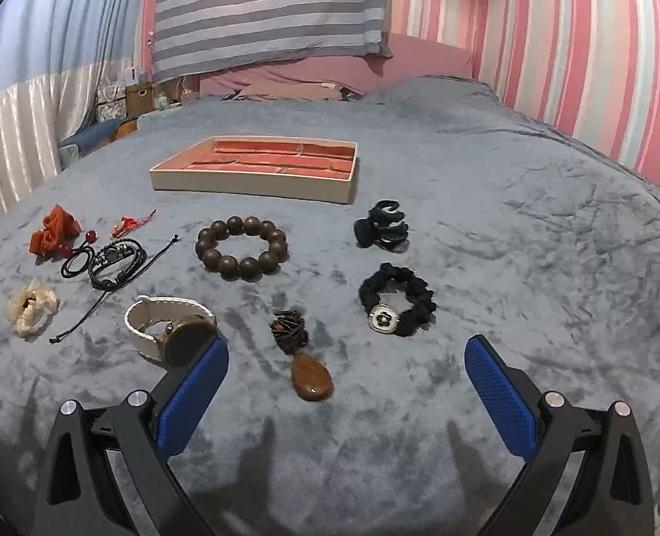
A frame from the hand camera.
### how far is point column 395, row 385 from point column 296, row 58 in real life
2034 mm

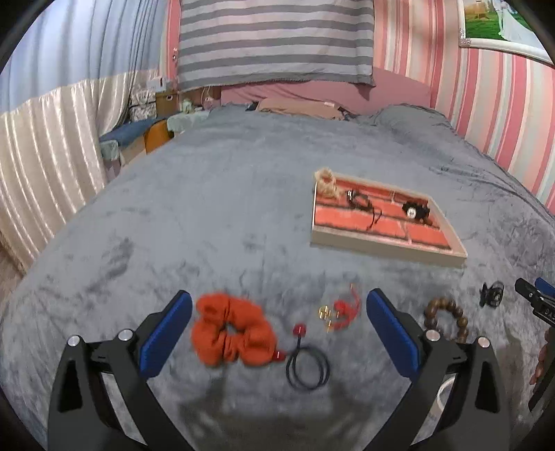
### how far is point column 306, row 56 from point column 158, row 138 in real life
1441 mm

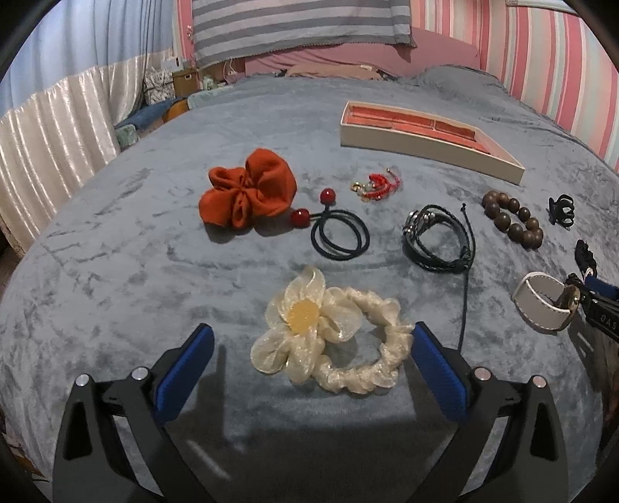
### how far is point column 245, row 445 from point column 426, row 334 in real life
106 mm

